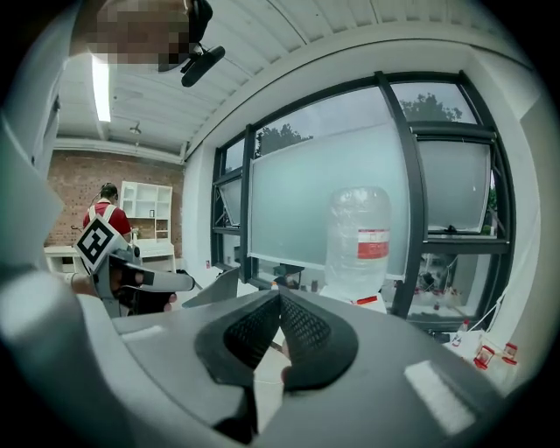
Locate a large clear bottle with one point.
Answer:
(359,232)

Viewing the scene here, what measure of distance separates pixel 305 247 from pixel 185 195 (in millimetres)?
2785

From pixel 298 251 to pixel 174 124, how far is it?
2.873 meters

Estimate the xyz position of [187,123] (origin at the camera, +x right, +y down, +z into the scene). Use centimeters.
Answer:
(-160.9, -175.8, 170.2)

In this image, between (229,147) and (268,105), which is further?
(229,147)

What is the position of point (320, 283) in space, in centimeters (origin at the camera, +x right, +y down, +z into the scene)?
(40.7, 59.4, 121.3)

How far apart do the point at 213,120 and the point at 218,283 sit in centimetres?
231.0

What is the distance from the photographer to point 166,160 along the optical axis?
2.189 meters

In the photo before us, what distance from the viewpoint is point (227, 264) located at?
2.288m

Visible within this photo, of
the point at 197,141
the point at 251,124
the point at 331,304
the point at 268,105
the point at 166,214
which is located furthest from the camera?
the point at 166,214

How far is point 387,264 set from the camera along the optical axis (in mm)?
408

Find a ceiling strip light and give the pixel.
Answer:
[101,88]

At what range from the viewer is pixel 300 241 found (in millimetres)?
1262

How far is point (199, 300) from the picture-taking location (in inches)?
31.95

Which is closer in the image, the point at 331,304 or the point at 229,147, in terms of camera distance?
the point at 331,304

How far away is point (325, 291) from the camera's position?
59.4cm

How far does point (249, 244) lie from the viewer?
65.77 inches

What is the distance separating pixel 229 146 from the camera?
211.9 cm

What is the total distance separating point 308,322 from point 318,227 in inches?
44.45

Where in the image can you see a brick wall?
(75,189)
